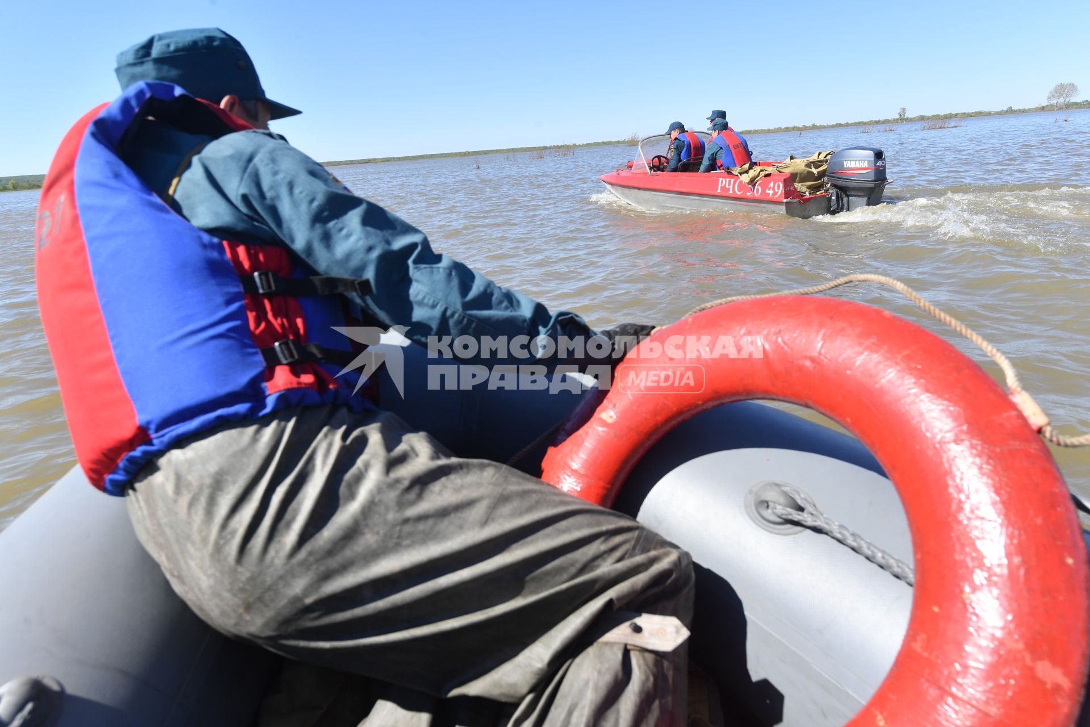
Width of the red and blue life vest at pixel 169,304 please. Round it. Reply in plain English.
The red and blue life vest at pixel 169,304 is roughly 22 inches across.
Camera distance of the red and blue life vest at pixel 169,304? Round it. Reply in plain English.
Relative to the camera, the red and blue life vest at pixel 169,304 sits at a depth of 45 inches.
